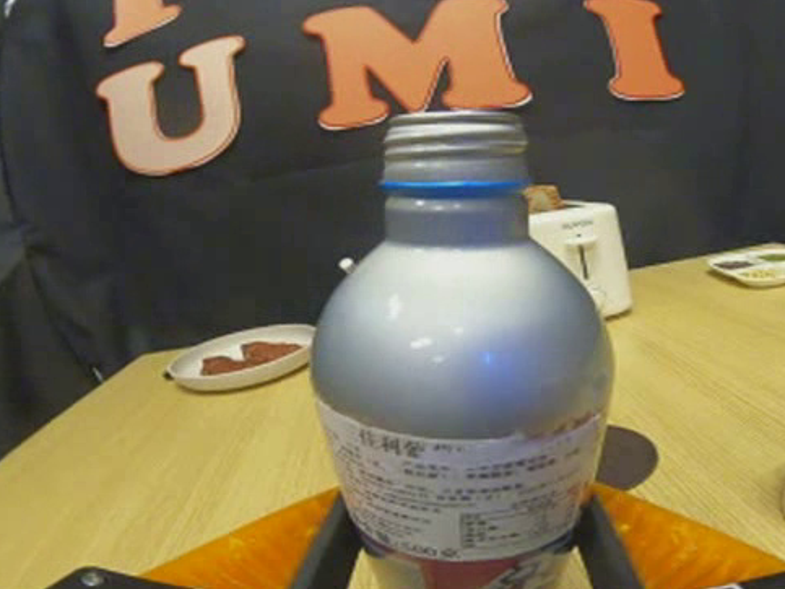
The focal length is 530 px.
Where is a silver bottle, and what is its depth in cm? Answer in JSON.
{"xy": [464, 352], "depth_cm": 8.9}
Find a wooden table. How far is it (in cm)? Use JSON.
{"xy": [129, 482], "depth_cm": 35.4}
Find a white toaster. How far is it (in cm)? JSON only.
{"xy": [585, 256], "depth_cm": 55.5}
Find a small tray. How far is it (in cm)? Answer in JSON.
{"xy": [771, 267], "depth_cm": 59.5}
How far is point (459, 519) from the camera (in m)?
0.100
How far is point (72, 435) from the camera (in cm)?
46.8
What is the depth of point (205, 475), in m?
0.353
